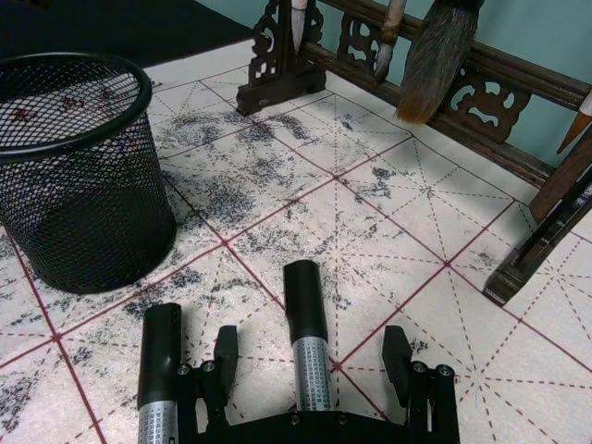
(1) The spot at column 321, row 77 from the mat at column 416, row 241, distance (m)?
Solution: 0.208 m
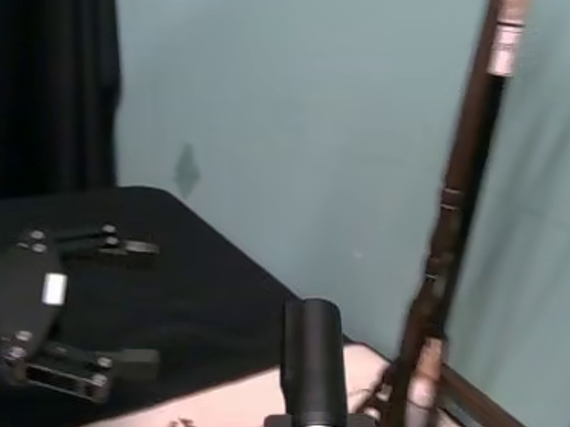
(2) The spot at column 116, row 206 from the spot at column 197, row 189, distance (m)?
Solution: 0.105 m
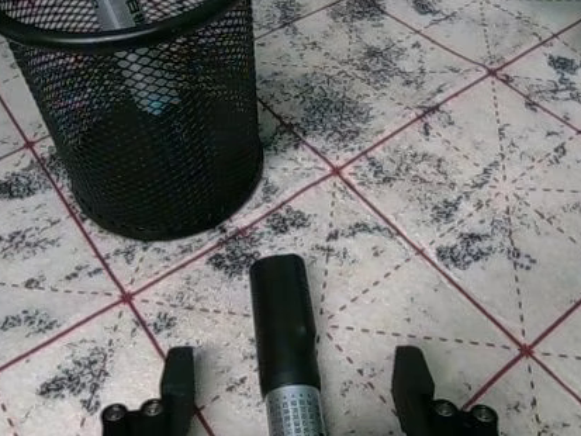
(3) The pen holder at column 134, row 65 from the spot at column 239, row 234, distance (m)?
Solution: 0.087 m
